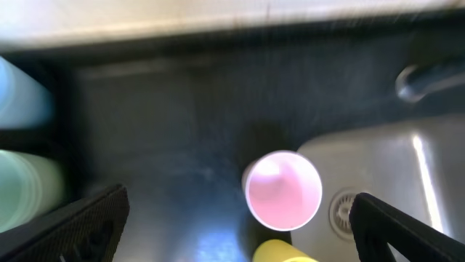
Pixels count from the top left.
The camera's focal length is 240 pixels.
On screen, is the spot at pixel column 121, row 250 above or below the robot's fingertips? below
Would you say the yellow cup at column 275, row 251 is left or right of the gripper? right
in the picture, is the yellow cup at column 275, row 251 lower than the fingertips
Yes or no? yes
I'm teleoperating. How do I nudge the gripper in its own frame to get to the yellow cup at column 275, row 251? right by 4.5 cm, down by 15.5 cm and forward by 10.2 cm
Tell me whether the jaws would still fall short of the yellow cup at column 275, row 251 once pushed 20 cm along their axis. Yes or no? no
